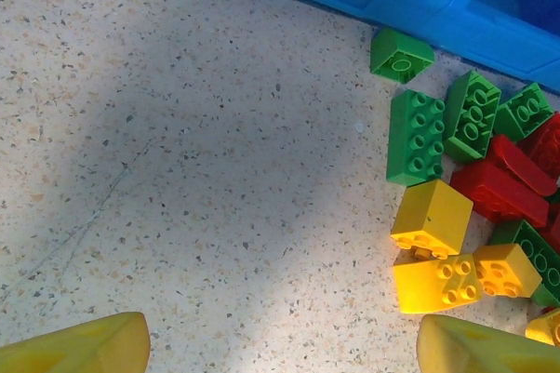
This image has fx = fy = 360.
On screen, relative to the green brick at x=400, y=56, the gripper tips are lower.
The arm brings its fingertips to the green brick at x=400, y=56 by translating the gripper 8.1 centimeters right, 4.8 centimeters up and 20.4 centimeters forward.
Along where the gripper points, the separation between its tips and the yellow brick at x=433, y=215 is 12.9 centimeters.
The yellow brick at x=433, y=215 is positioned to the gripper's right.
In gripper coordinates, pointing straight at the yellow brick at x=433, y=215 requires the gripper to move down.
